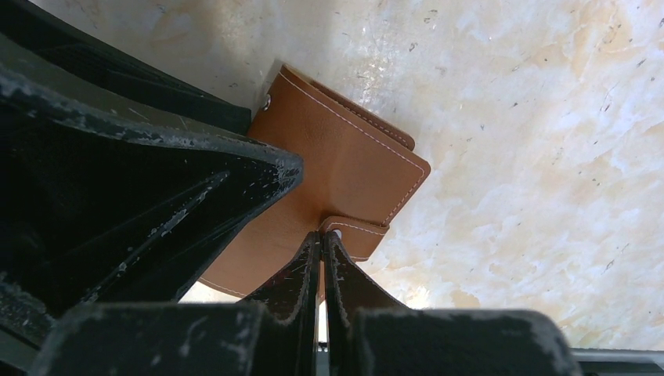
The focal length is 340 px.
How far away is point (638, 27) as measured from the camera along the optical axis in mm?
155

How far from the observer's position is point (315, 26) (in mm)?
133

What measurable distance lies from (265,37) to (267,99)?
0.077 ft

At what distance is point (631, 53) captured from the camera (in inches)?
6.33

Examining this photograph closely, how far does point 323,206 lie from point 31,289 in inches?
4.10

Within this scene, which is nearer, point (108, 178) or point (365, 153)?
point (108, 178)

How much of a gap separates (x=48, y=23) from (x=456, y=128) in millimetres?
154

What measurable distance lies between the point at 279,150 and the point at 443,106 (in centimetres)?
8.8

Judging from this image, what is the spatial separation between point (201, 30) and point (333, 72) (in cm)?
5.4

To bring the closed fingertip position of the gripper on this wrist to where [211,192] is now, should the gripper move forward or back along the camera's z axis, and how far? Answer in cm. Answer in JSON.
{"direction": "back", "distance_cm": 5.5}

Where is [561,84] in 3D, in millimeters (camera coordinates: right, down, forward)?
(111, -51, 162)

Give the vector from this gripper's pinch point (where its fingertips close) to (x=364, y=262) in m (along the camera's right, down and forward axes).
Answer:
(0.022, 0.021, 0.046)

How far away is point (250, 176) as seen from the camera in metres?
0.103

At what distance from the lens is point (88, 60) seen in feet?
0.300

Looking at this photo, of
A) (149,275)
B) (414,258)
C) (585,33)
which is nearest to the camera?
(149,275)

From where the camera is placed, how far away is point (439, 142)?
0.166 metres

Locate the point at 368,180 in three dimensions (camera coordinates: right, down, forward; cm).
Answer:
(1.6, -0.4, 14.9)

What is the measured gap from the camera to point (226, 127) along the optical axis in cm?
13.4

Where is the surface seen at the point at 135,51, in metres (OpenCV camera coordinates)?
(-0.074, -0.052, 0.127)

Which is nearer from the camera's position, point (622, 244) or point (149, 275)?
point (149, 275)

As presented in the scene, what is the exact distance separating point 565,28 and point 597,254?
0.158 m

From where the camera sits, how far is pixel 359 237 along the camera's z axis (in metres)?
0.161

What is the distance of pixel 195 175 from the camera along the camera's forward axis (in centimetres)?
8.7

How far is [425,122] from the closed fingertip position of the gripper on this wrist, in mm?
72

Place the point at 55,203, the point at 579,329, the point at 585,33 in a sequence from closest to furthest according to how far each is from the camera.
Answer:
the point at 55,203, the point at 585,33, the point at 579,329

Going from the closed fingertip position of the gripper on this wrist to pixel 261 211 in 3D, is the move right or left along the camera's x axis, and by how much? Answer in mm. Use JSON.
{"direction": "left", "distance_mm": 20}
